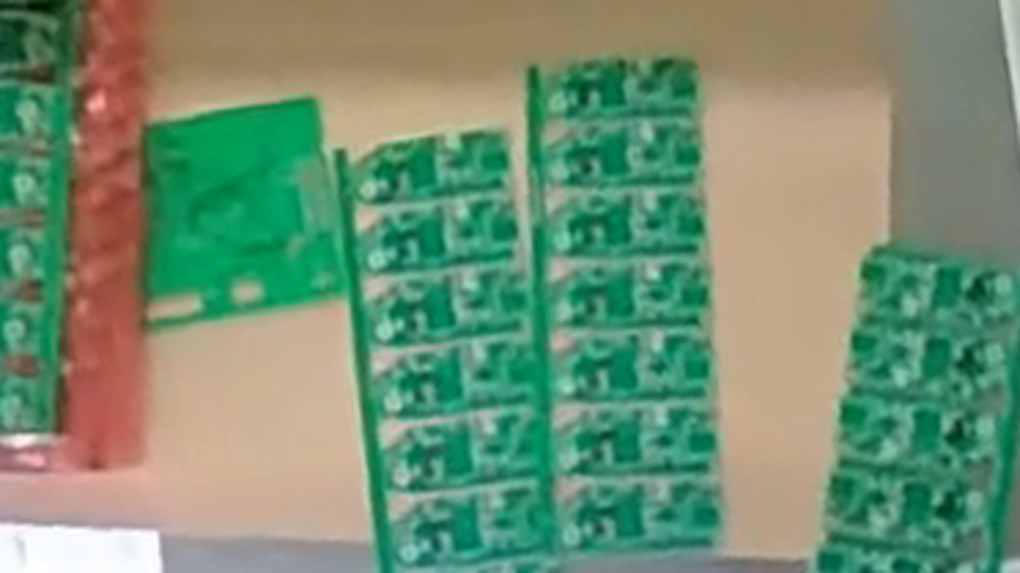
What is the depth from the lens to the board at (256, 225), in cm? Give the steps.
Edge pixels: (244, 106), (244, 315)
Physical size parallel to the image plane ≈ 5.8 cm
Apparent size = 315 − 106 = 209 px
Focal length ≈ 2180 px
Depth = focal length × physical size / apparent size = 2180 × 5.8 / 209 = 60.5 cm
